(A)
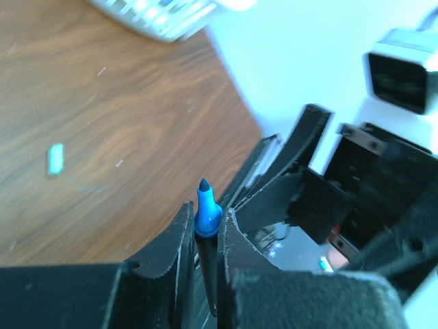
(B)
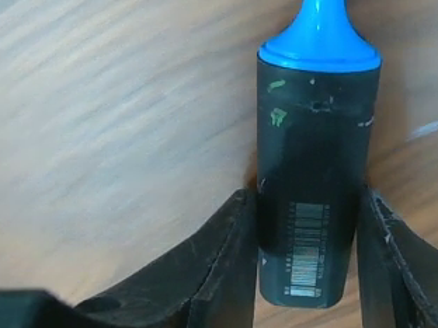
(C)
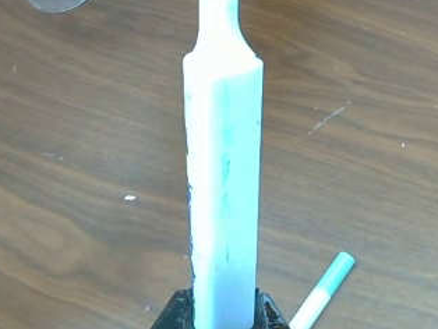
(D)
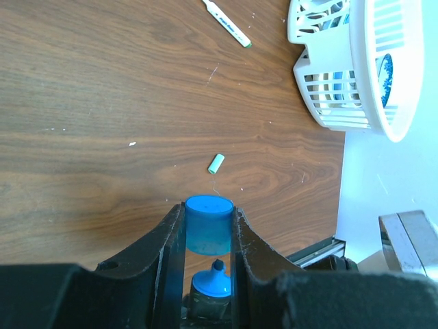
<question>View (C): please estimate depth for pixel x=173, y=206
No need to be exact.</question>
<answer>419 mm.</answer>
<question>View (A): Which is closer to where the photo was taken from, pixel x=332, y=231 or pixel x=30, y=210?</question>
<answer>Pixel x=332, y=231.</answer>
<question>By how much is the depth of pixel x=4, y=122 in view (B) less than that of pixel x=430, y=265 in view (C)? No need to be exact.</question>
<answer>202 mm.</answer>
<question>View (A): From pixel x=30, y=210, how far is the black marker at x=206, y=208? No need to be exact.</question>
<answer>233 mm.</answer>
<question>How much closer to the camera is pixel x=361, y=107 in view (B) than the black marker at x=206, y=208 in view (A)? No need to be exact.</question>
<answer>20 mm.</answer>
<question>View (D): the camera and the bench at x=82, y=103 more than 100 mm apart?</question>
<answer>Yes.</answer>
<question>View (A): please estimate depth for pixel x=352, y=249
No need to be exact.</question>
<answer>198 mm.</answer>
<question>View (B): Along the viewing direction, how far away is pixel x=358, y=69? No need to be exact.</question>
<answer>113 mm.</answer>
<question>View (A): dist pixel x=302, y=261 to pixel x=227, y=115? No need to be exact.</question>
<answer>425 mm.</answer>
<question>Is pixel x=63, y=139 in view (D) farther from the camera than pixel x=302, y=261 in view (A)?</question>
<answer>No.</answer>
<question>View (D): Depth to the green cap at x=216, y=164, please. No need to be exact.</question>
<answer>405 mm.</answer>
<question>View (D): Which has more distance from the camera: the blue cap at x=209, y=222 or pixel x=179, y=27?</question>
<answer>Pixel x=179, y=27.</answer>
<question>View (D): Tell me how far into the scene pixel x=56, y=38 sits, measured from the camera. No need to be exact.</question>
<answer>251 mm.</answer>
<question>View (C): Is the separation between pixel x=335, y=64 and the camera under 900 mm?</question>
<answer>Yes.</answer>
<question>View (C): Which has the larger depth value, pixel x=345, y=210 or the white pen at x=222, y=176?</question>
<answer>Pixel x=345, y=210.</answer>
